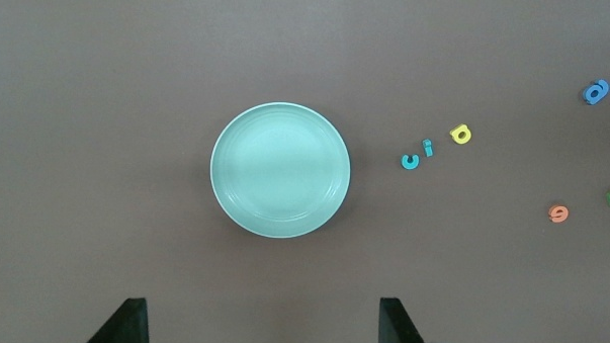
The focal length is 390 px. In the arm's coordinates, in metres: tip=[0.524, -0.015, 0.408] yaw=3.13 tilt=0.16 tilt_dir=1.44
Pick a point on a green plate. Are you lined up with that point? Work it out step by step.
Green plate: at (280, 171)
Going straight down, the gripper lands at: (287, 132)
Error right in the image ~ -0.011 m
Error up in the image ~ -0.058 m
Image right, in the arm's axes = (cos(yaw), sin(yaw)) = (cos(3.13), sin(3.13)) = (-1.000, 0.012)
Image up, in the arm's axes = (-sin(yaw), cos(yaw)) = (-0.012, -1.000)
Move = error right * image right + error up * image up = -0.011 * (-1.000, 0.012) + (-0.058) * (-0.012, -1.000) = (0.012, 0.058) m
New position = tip + move = (0.524, -0.015) + (0.012, 0.058) = (0.536, 0.043) m
Distance to move = sqrt(0.012**2 + 0.058**2) = 0.059 m
Lined up (within 0.02 m)? 0.059 >= 0.02, so no
